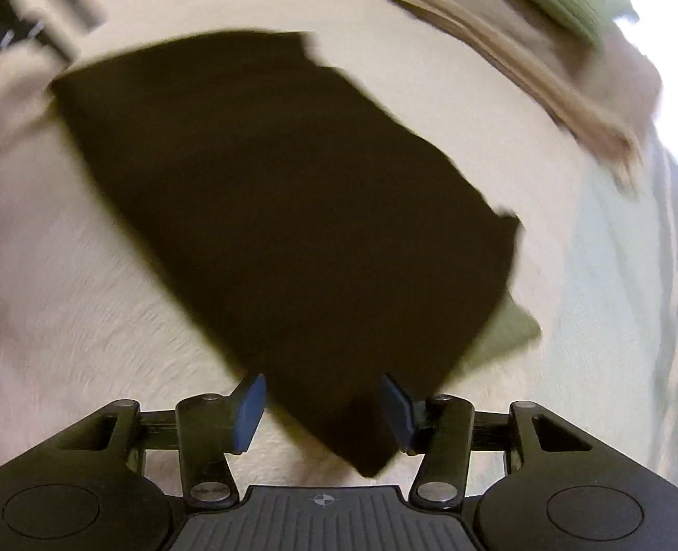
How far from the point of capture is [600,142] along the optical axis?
1.760ft

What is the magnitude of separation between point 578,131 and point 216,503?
0.731 m

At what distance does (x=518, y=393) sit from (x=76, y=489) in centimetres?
29.1

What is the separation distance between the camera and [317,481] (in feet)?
0.608

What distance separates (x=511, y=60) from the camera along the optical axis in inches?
21.58

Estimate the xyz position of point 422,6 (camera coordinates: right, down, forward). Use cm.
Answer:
(15.5, -48.0, 55.6)

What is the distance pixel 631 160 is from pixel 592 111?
113mm

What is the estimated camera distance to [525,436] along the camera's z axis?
2.83 inches

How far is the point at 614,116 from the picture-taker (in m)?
0.519

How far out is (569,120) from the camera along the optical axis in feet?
1.805

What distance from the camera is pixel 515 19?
0.516m

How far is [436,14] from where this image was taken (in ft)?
1.823

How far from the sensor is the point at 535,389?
27.3 cm

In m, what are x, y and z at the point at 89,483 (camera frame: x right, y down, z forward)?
(-0.041, 0.034, 0.048)

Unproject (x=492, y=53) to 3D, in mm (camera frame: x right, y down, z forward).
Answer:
(273, -389, 556)
